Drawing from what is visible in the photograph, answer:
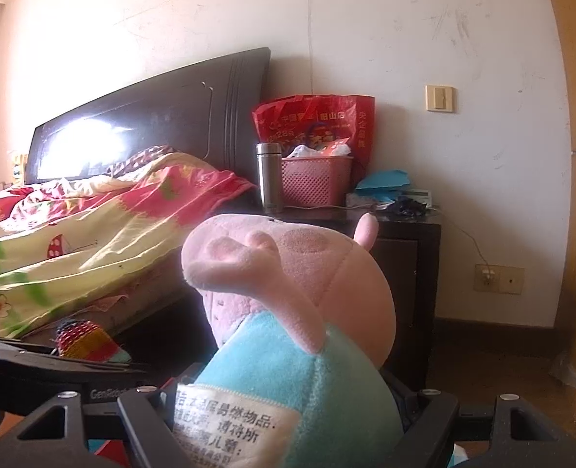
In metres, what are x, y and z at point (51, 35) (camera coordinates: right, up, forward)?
(-1.426, 1.293, 1.637)

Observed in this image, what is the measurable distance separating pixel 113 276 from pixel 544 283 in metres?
1.20

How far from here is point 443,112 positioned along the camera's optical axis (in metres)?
1.01

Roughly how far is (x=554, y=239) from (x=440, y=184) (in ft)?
1.37

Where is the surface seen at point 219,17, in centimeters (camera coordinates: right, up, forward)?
(-26.2, 86.3, 122.6)

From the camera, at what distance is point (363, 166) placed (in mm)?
1075

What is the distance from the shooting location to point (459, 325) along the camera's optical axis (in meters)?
1.07

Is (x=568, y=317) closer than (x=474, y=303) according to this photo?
Yes

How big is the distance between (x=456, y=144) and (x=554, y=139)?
13.05 inches

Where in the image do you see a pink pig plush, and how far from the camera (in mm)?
(298, 318), 86 mm

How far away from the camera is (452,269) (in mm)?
1071

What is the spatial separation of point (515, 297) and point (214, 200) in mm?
966

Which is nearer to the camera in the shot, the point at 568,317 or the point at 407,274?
the point at 407,274

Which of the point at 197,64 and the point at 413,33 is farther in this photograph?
the point at 197,64

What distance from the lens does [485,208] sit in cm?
100.5

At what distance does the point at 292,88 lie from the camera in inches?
46.15

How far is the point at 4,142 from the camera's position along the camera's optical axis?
196.4cm

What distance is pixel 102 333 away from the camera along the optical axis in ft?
0.67
